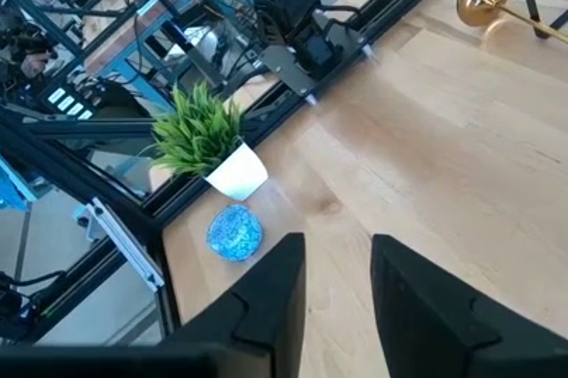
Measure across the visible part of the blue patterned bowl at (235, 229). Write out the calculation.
Actual size ~ 5.8 cm
Edge pixels: (217, 252), (253, 216)
Size in pixels = sqrt((253 - 217)**2 + (252 - 216)**2) = 51 px
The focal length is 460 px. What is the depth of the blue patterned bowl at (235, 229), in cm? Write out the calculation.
Distance = focal length * actual size / size in pixels = 460 * 5.8 / 51 = 52.3 cm
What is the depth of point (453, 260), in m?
0.39
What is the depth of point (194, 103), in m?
0.55
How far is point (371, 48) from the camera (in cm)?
65.9
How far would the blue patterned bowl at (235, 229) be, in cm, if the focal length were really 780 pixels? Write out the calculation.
Distance = focal length * actual size / size in pixels = 780 * 5.8 / 51 = 88.7 cm
